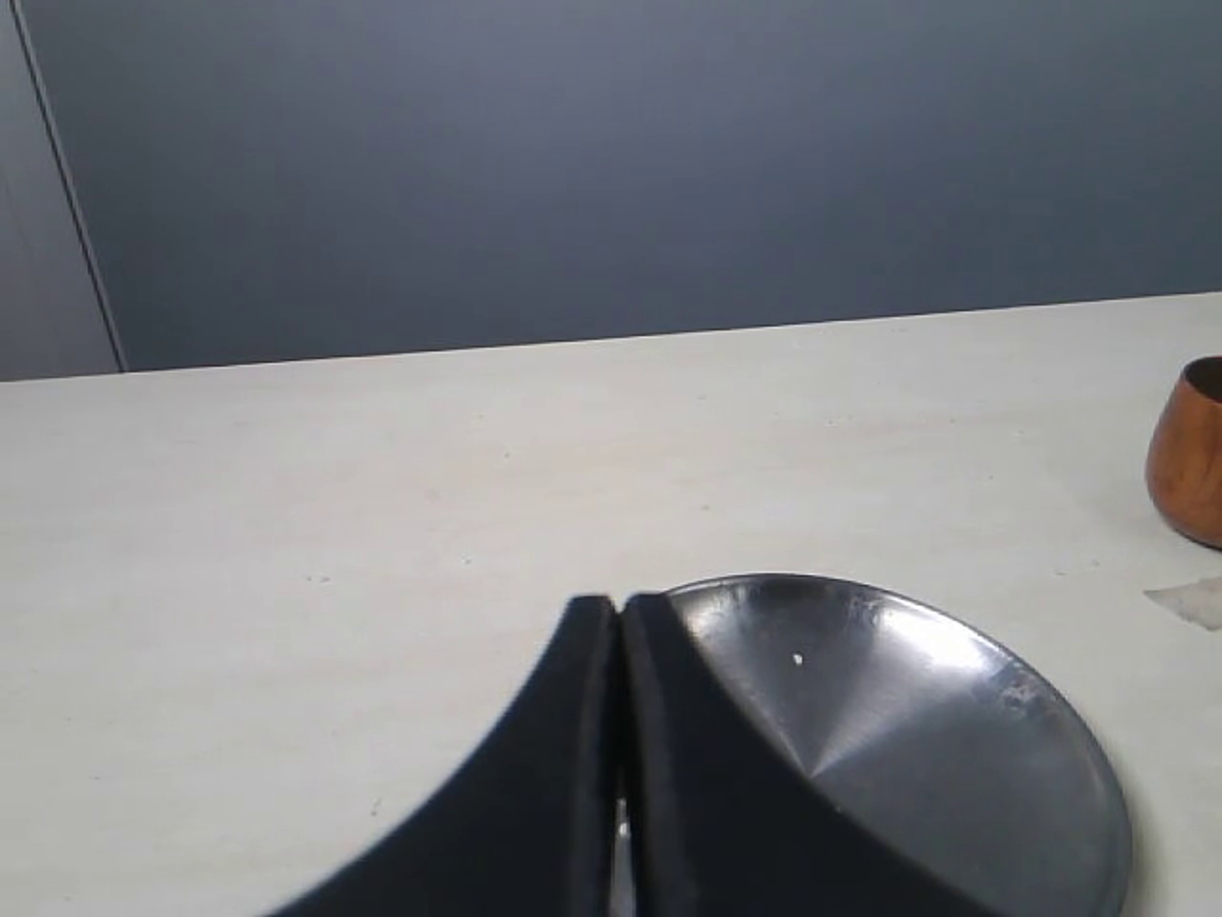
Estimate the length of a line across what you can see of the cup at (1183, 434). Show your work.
Actual size ≈ 8.2 cm
Endpoints: (1183, 367), (1183, 535)
Size in the image = 535 - 367 = 168 px
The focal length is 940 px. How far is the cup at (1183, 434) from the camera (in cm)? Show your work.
Depth = focal length · actual size / size in the image = 940 · 8.2 / 168 = 45.9 cm
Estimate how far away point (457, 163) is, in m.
0.836
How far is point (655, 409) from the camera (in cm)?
60.8
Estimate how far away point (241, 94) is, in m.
0.797
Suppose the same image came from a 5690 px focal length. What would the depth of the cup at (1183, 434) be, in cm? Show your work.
Depth = focal length · actual size / size in the image = 5690 · 8.2 / 168 = 277.7 cm
